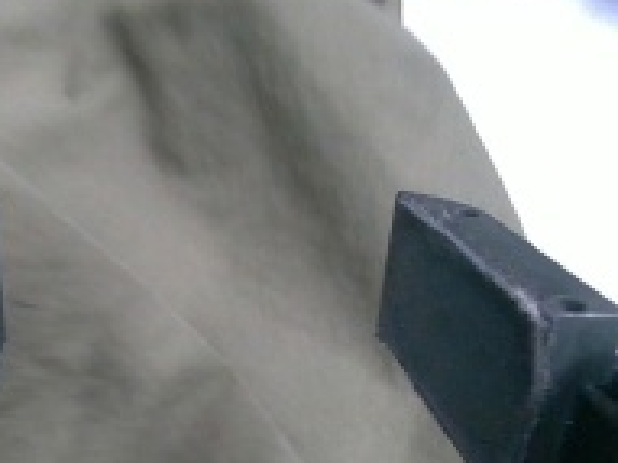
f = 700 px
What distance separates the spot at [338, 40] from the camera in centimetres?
19.1
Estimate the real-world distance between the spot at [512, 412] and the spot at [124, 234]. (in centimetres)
11.0
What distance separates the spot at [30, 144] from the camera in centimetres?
17.4
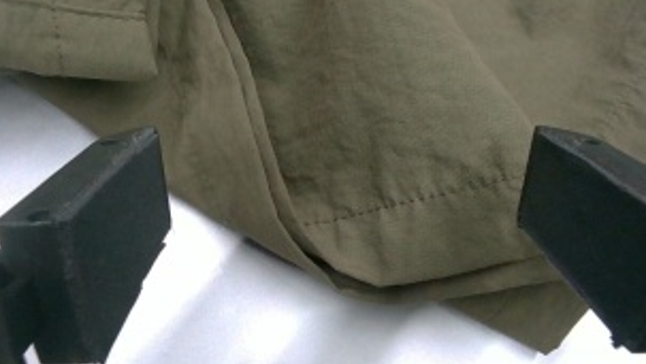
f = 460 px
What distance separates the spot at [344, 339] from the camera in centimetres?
12.0
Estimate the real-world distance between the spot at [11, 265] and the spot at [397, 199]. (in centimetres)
9.3
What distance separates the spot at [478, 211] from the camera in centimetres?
12.0
